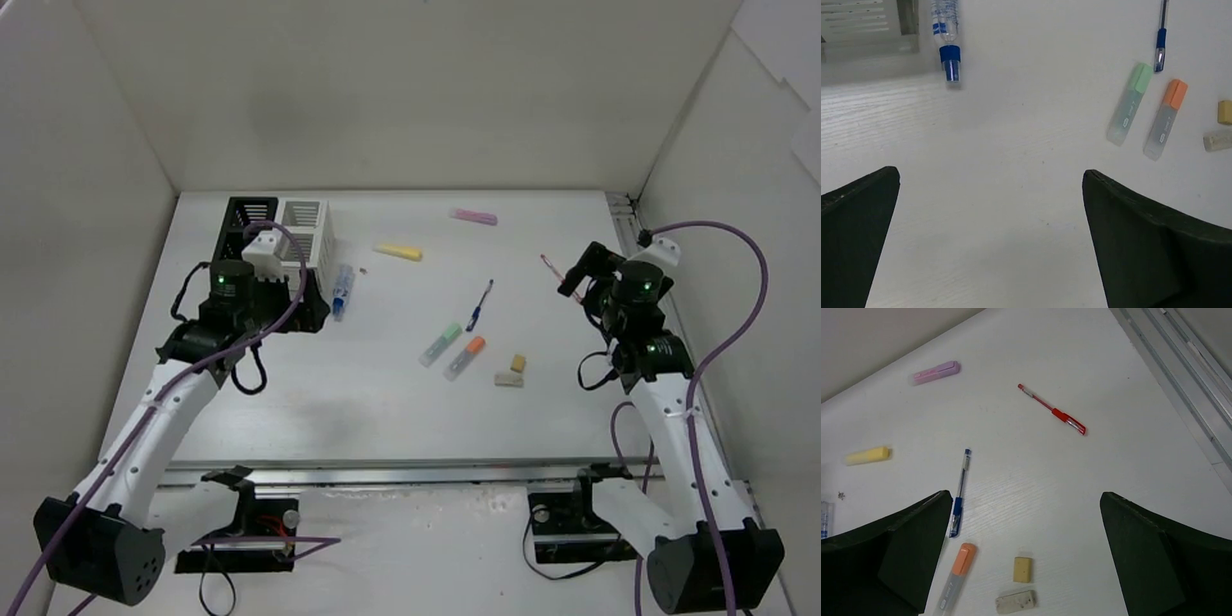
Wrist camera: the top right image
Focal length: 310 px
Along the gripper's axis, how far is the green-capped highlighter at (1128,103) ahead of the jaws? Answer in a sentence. The axial distance from the jaws to the green-capped highlighter at (1128,103) is 21.1 centimeters.
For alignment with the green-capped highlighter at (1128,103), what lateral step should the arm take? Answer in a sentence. In the left-right direction, the green-capped highlighter at (1128,103) is displaced from the claw by 17.5 centimeters right.
